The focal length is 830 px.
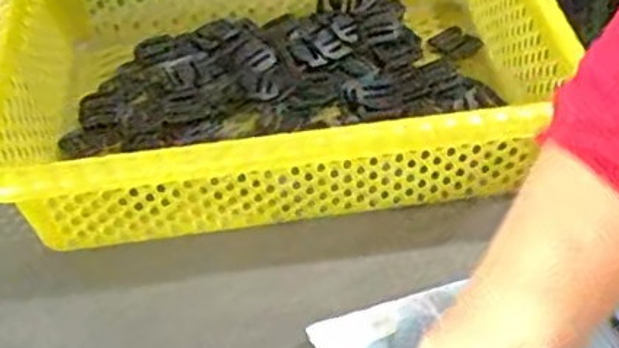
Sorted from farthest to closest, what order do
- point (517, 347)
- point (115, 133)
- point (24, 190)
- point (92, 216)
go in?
point (115, 133), point (92, 216), point (24, 190), point (517, 347)

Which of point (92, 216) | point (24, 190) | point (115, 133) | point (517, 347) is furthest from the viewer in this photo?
point (115, 133)

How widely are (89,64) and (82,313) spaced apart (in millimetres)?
216

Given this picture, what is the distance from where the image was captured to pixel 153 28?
0.645 metres

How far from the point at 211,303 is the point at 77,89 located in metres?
0.219

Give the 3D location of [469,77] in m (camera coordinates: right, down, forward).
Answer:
(0.113, -0.068, 0.581)

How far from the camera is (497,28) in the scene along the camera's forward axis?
58.3 centimetres

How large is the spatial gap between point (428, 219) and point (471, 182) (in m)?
0.034

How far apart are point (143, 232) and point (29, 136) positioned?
98 millimetres

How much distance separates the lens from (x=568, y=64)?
1.612ft

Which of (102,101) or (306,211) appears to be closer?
(306,211)

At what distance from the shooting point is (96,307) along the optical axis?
48.2 centimetres

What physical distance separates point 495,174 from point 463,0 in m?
0.199

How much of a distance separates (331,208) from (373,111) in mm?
101

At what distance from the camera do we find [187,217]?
492 mm

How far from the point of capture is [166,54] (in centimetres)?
61.5

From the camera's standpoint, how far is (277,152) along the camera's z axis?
44.0 cm

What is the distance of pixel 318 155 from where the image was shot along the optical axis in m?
0.445

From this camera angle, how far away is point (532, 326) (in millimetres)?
291

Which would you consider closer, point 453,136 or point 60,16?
point 453,136

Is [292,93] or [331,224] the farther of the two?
[292,93]

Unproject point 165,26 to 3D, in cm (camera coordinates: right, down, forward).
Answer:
(-11.2, -11.4, 64.5)

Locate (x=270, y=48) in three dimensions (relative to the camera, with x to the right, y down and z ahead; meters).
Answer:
(-0.029, -0.092, 0.612)
